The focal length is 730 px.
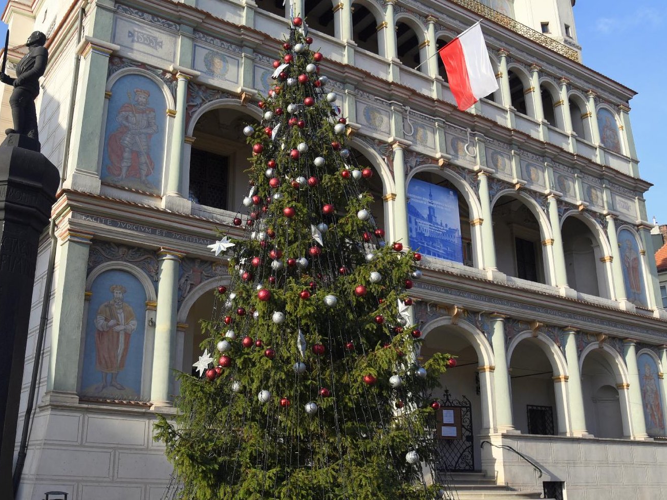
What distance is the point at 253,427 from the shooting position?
26.1ft

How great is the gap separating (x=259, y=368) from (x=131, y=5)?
10353 mm

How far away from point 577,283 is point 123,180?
15.7m

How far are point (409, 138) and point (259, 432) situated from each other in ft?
41.1

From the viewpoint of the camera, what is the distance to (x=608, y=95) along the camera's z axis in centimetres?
2590

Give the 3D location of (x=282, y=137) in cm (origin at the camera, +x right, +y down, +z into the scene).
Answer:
(-67, -148, 953)

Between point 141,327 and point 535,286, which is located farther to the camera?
point 535,286

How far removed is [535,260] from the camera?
24.6 meters

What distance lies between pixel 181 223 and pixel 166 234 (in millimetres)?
372

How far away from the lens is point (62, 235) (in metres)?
13.1

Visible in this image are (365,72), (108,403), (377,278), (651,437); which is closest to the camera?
(377,278)

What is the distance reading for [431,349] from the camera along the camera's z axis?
67.9 feet

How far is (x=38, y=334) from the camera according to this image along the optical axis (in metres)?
12.9

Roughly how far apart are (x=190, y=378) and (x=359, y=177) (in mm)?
3257

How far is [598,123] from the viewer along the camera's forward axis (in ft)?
82.3

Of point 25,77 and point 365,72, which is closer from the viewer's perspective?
point 25,77

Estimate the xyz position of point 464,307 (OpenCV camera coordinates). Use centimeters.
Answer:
(326, 143, 1835)

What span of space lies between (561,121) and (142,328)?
636 inches

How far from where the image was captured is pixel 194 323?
53.2 ft

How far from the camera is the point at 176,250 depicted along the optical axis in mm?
13977

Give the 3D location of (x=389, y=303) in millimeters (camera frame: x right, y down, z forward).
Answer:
(662, 629, 8656)

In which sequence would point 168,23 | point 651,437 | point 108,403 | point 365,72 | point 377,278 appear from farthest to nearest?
point 651,437 → point 365,72 → point 168,23 → point 108,403 → point 377,278
